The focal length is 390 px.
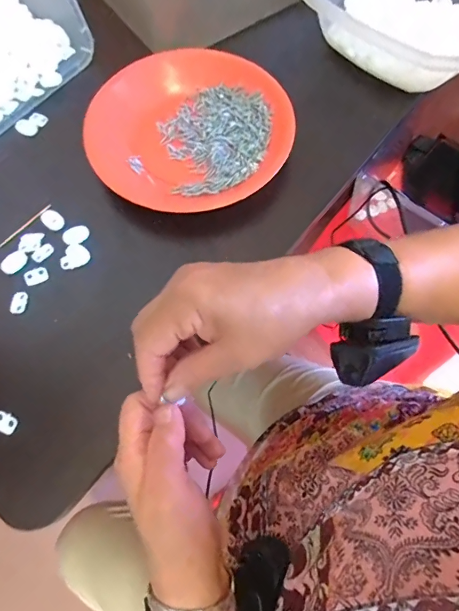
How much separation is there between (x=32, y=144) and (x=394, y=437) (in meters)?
0.426

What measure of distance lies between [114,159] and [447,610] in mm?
401

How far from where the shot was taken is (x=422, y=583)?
183 mm

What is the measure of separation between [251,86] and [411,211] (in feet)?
0.927

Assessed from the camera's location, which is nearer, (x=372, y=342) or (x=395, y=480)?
(x=395, y=480)

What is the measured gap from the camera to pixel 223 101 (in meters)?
0.405

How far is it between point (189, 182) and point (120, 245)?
8.8 centimetres

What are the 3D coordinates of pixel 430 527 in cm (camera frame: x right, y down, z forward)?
(10.0, 11.0, 19.6)

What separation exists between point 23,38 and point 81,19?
0.071m

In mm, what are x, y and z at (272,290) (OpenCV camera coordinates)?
(25, -8, 226)

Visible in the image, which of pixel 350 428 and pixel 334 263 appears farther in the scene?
pixel 350 428

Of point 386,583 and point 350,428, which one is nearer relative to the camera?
point 386,583

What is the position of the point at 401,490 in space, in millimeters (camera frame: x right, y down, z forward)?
(94, 101, 215)

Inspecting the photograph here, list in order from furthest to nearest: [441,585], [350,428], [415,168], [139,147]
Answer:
[415,168] > [139,147] > [350,428] > [441,585]

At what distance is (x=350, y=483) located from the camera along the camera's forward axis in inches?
10.17

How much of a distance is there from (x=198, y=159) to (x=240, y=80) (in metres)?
0.102

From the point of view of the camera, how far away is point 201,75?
41.2 centimetres

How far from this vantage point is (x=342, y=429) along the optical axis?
0.351 m

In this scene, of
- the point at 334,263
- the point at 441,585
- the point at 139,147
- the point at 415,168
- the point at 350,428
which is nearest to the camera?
the point at 441,585

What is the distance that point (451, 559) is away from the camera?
0.598 feet

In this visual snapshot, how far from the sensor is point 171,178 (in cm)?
38.1

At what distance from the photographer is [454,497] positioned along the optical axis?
194 millimetres

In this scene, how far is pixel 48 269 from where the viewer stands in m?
0.348
